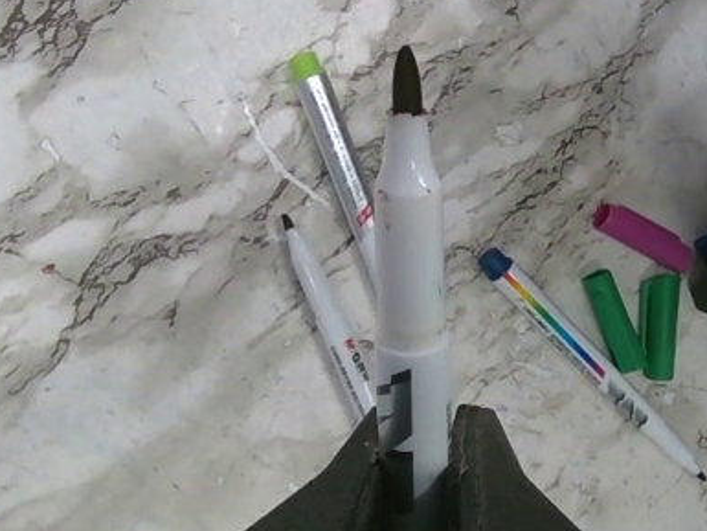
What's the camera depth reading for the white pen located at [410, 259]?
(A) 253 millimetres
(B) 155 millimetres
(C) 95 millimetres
C
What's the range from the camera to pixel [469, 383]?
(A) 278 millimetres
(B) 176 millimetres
A
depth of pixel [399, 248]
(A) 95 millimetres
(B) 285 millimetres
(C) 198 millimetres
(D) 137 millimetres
A
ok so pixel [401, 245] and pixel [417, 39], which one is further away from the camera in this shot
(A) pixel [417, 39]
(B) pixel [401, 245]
A
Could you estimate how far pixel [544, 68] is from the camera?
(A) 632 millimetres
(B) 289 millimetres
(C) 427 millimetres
B
